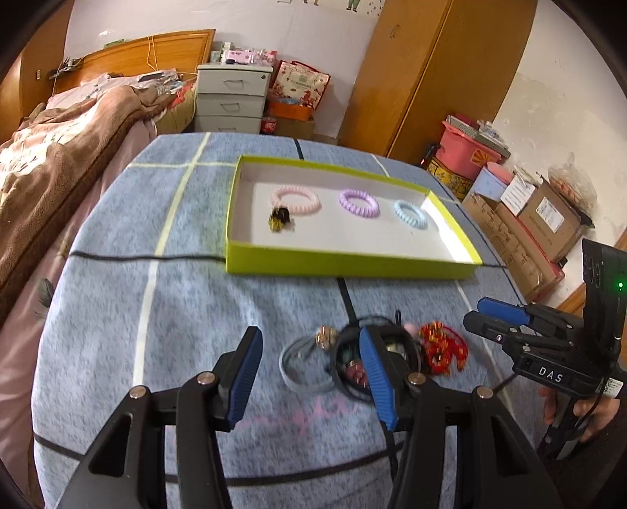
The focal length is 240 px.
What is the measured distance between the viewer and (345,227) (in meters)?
0.25

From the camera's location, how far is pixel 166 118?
0.73m

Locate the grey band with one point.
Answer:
[298, 372]

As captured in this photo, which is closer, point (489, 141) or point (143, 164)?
point (143, 164)

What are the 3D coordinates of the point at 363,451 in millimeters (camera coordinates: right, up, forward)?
(33, -112, 115)

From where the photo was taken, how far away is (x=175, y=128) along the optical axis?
2.753 feet

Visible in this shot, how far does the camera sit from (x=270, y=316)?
167mm

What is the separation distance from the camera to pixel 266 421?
12.0 cm

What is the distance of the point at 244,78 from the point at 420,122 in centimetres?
89.2

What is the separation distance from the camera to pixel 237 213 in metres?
0.22

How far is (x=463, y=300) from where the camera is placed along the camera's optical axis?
0.760 ft

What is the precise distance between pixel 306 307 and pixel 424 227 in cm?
21.9

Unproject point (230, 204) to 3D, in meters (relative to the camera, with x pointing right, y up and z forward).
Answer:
(-0.065, 0.053, 0.185)

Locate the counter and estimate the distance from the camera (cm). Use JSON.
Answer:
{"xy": [118, 313], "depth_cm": 12.8}

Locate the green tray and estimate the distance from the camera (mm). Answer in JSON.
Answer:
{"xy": [345, 266], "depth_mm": 192}

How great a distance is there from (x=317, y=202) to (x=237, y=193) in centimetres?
8.9

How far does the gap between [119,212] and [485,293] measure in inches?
17.25

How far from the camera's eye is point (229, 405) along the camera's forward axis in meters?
0.07

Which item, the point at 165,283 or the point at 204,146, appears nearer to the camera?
the point at 165,283

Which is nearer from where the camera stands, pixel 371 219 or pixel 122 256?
pixel 122 256
